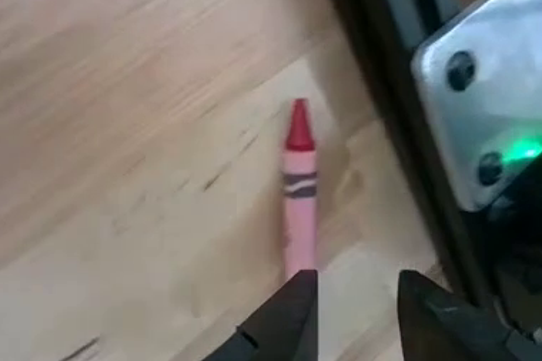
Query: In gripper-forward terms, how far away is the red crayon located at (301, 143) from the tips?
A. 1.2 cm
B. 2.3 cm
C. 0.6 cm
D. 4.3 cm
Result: B.
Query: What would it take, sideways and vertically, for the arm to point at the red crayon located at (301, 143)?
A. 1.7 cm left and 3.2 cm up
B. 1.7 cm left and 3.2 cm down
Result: A.
